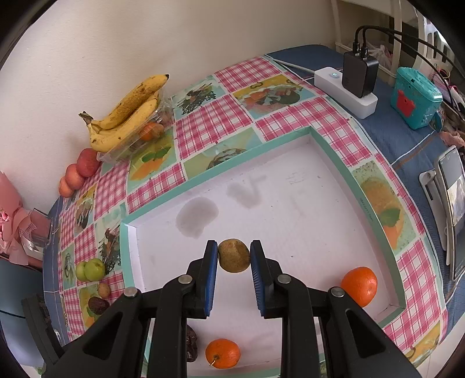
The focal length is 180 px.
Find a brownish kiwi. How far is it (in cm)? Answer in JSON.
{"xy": [234, 256], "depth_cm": 11.4}
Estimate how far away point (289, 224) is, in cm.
17.5
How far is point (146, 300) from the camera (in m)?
0.066
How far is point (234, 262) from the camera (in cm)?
11.3
